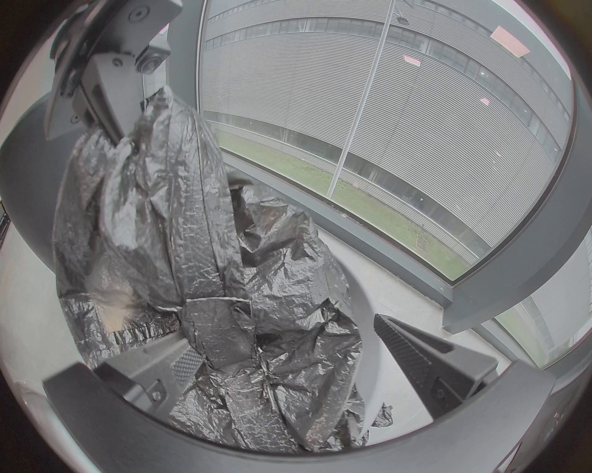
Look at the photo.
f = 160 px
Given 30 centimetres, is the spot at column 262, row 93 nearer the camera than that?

Nope

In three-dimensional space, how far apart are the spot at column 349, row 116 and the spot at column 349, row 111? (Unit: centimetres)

1.3 centimetres

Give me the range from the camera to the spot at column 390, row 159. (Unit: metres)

0.379 metres

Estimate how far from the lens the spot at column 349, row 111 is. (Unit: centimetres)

36.4 centimetres

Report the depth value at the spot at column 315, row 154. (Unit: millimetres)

501 millimetres

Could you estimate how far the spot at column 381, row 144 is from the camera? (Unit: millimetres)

369 millimetres

